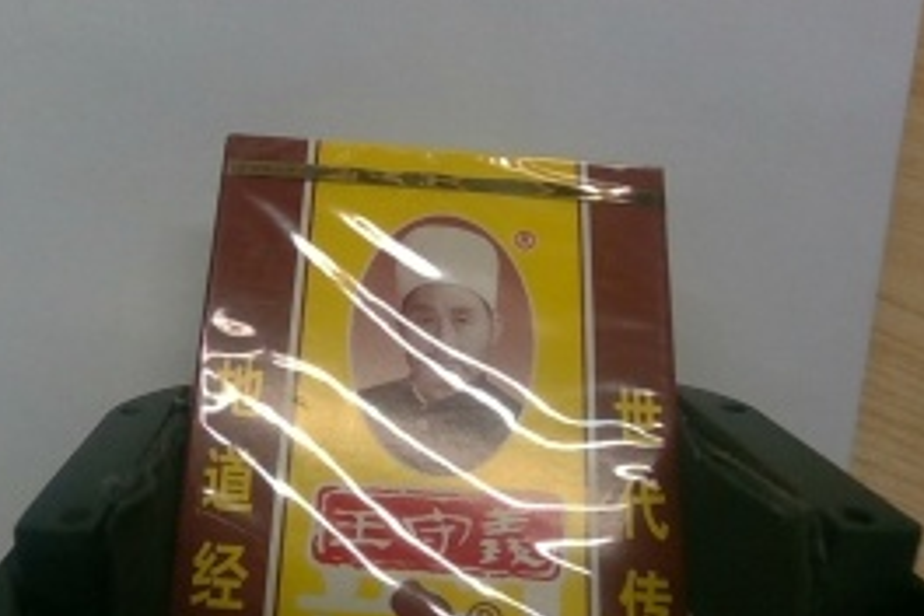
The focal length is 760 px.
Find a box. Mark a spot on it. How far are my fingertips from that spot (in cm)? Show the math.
Where the fingertips would meet: at (415, 438), depth ≈ 11.2 cm
Box: at (432, 586), depth ≈ 7.9 cm
Forward = object depth - fingertip depth = 7.9 - 11.2 = -3.3 cm
Right of the fingertips ≈ -0.1 cm
Down from the fingertips ≈ 1.3 cm
Total distance = √(forward² + right² + down²) = √((-3.3)² + (-0.1)² + 1.3²) = 3.5 cm
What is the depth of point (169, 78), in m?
0.133
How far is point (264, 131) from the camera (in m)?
0.131
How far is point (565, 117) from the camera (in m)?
0.134
